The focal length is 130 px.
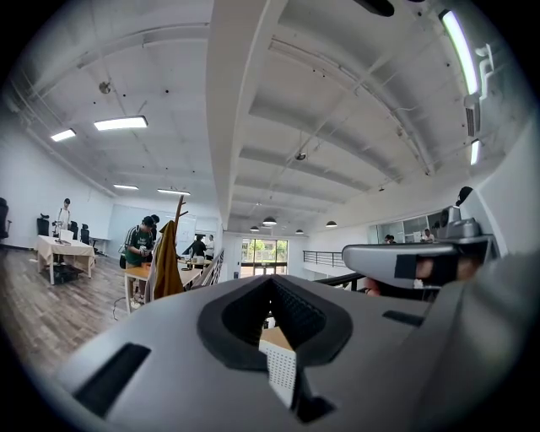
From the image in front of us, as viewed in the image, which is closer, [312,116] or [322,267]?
[312,116]

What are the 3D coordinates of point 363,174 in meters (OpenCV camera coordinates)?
(3.294, -1.407, 3.801)

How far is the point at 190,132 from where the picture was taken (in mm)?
2368

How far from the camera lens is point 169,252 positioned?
0.77m

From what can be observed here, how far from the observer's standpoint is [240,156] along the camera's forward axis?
10.489 ft

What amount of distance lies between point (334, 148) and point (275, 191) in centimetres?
265.0

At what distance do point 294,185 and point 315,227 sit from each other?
9.529ft

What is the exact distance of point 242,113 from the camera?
1.83 meters

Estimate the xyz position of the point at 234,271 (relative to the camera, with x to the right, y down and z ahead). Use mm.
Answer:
(-1702, 2799, 5772)

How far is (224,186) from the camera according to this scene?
1.74m

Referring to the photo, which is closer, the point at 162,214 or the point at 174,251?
the point at 174,251

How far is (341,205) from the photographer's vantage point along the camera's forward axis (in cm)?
582.0

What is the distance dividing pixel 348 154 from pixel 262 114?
8.402ft

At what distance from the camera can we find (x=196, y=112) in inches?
74.89

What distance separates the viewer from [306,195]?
5.24 m

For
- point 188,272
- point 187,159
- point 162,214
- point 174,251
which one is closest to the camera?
point 174,251

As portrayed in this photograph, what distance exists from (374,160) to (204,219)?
6.45 meters
